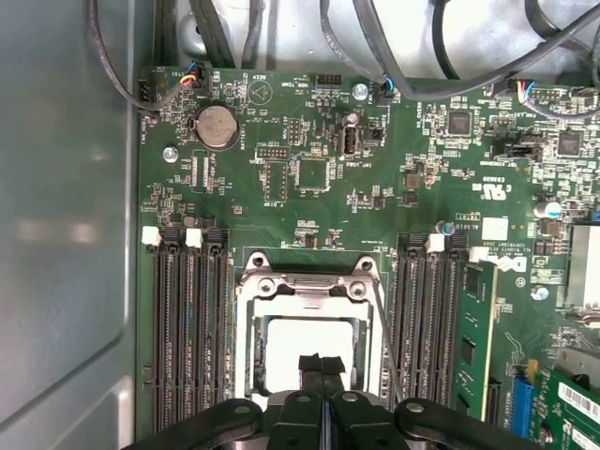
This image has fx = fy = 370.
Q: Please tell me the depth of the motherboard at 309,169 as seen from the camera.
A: 192 millimetres
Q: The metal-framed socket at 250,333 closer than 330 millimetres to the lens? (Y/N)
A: Y
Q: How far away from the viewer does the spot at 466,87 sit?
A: 182 millimetres
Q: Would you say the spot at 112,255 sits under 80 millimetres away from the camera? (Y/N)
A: N
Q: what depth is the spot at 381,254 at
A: 196 millimetres
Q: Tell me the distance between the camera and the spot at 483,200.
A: 195 millimetres
